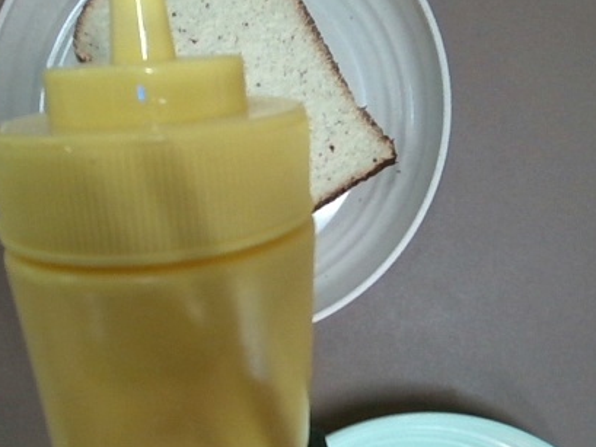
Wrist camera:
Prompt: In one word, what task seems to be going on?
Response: Cooking

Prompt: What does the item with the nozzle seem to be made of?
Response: It seems to be made of plastic.

Prompt: Say how far the bottle located at [159, 338] is from the spot at [124, 74]. Give it in centimetres. Roughly is fine.
Response: About 4 cm.

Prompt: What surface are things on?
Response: A plain grayish-brown tabletop

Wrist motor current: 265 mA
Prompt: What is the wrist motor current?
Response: The wrist motor current is 265 mA.

